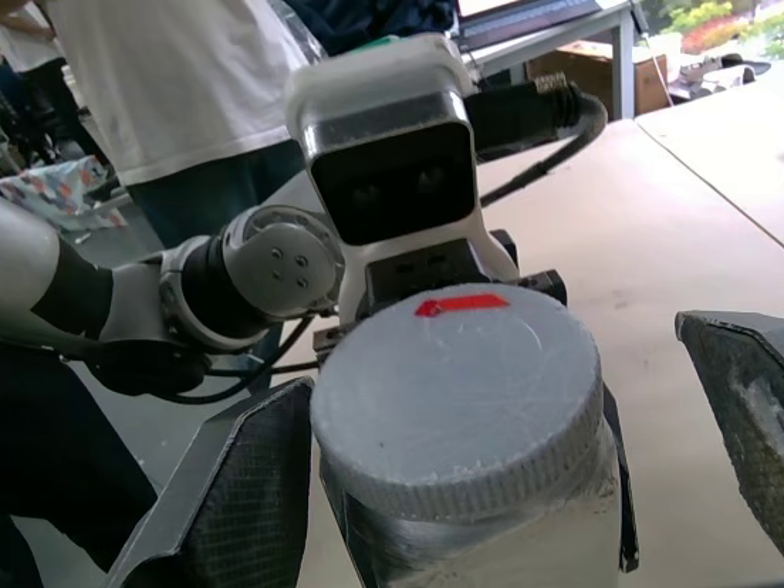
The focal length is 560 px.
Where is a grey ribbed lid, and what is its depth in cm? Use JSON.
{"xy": [450, 415], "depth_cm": 8.2}
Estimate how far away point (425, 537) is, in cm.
8.0
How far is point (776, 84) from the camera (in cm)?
63.2
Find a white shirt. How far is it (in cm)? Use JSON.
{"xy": [179, 78], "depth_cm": 91.8}
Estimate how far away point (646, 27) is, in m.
1.16
